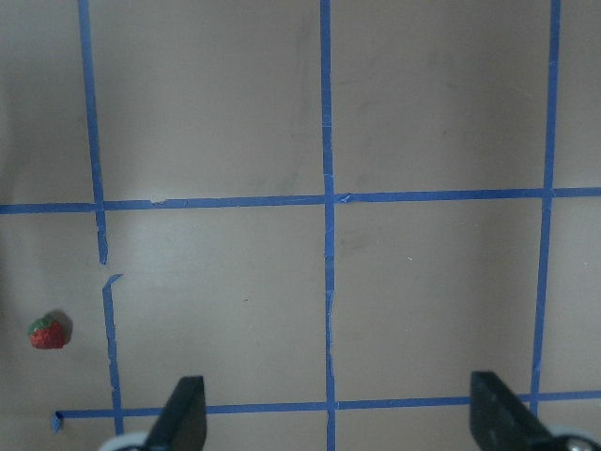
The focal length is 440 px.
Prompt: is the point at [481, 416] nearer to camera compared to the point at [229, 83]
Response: Yes

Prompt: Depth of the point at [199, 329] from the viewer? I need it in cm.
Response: 48.4 centimetres

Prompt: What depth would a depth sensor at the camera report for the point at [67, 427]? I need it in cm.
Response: 49.9 centimetres

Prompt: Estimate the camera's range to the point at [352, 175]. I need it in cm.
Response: 46.2 centimetres

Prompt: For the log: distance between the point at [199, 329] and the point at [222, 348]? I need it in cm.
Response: 3.3 centimetres

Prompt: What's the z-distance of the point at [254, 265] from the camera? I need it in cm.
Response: 47.4 centimetres

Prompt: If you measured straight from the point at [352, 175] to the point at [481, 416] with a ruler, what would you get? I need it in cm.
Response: 34.5 centimetres

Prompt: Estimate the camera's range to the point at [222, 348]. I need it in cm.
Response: 48.8 centimetres

